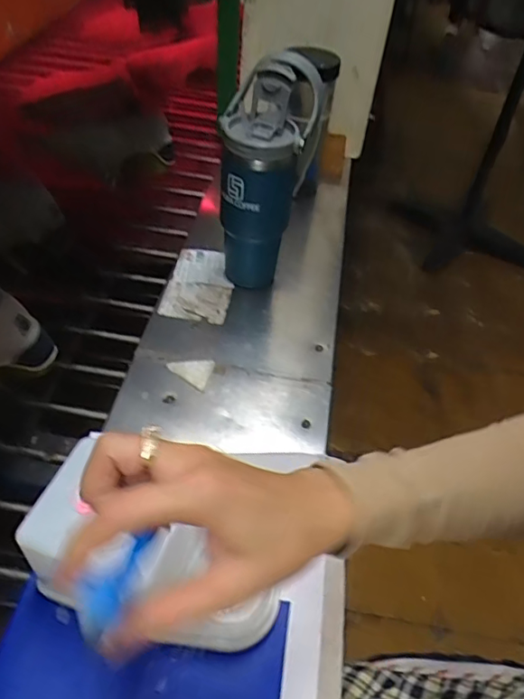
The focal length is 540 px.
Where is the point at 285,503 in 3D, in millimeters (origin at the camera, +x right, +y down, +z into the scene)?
(12, 78, 275)

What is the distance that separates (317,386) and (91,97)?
2.815 feet

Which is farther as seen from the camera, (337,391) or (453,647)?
(337,391)

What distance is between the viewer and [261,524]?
26.1cm

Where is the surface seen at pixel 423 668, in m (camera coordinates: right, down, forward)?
(0.138, 0.273, 0.465)

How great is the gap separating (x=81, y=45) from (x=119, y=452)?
153.2 cm

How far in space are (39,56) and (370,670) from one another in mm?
1685

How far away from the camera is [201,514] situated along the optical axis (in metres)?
0.248

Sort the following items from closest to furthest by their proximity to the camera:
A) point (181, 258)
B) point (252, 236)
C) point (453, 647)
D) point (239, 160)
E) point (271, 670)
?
point (271, 670) → point (239, 160) → point (252, 236) → point (181, 258) → point (453, 647)

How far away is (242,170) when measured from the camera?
61.8cm

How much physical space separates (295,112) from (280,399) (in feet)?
1.631

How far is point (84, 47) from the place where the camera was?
1.457 metres

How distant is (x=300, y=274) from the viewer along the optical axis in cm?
80.1

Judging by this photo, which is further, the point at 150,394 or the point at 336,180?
the point at 336,180

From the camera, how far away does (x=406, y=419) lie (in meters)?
1.651

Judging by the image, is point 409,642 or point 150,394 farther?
point 409,642

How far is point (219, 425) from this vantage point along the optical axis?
58.8 centimetres

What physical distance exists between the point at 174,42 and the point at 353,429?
44.38 inches

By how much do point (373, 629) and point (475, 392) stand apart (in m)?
0.828

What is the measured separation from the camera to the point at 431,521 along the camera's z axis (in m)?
0.334

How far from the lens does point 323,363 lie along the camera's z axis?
0.669 meters

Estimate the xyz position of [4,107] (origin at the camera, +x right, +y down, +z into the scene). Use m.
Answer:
(-0.486, -0.457, 1.029)

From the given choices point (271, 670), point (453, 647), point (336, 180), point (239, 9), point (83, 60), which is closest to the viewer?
point (271, 670)
